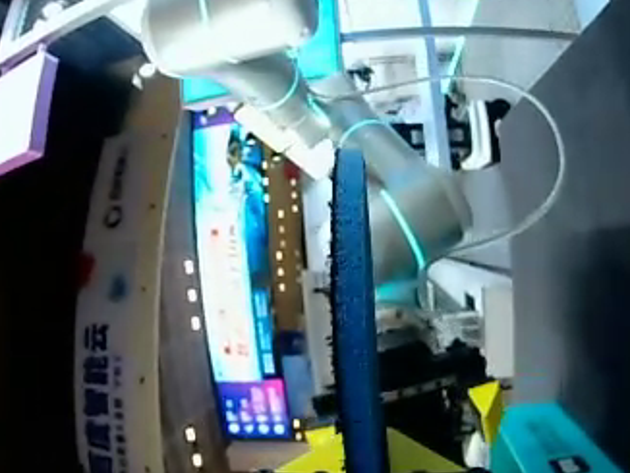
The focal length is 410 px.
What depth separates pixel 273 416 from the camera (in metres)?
6.44

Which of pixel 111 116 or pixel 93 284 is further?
pixel 111 116

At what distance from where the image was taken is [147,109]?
515.6 centimetres

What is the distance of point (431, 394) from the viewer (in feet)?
0.94

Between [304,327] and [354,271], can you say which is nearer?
[354,271]

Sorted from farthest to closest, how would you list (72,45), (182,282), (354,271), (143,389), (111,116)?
(182,282) > (111,116) > (143,389) > (72,45) > (354,271)

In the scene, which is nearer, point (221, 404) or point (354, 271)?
point (354, 271)

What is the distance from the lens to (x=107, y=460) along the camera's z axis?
4.29 metres

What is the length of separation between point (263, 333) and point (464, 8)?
17.628ft

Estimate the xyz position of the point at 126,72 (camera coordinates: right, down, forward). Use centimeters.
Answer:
(-253.9, -218.5, 470.8)

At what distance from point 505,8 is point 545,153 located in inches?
103.44

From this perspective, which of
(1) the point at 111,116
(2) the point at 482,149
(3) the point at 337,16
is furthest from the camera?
(1) the point at 111,116

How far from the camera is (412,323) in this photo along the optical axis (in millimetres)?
384

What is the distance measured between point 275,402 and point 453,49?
5852 mm

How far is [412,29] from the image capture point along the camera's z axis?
1.45 meters

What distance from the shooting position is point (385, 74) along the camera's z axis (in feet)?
13.09

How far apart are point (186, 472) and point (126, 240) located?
11.732 feet

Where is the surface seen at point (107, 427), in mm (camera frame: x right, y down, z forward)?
(-2799, 2365, 4413)

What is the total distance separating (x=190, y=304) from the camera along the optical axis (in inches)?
247.01

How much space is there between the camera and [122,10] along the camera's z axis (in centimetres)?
272.5

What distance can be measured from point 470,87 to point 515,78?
115.6 cm

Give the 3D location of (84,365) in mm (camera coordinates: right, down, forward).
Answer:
(-3085, 1580, 4556)

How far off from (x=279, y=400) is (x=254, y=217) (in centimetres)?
304.1
